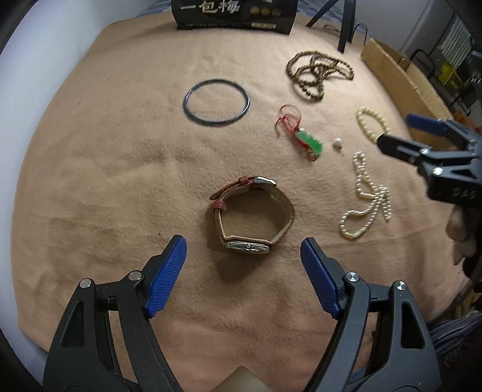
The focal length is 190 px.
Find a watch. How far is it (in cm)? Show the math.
Location: (248, 183)
Edges: (232, 182), (272, 247)
Size in pixels = √((272 − 232)² + (247 − 182)²) = 76 px
Actual size ≈ 5.5 cm
Distance = focal length × actual size / size in pixels = 190 × 5.5 / 76 = 13.8 cm
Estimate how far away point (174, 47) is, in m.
0.222
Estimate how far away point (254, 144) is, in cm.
16.7
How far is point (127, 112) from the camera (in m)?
0.172
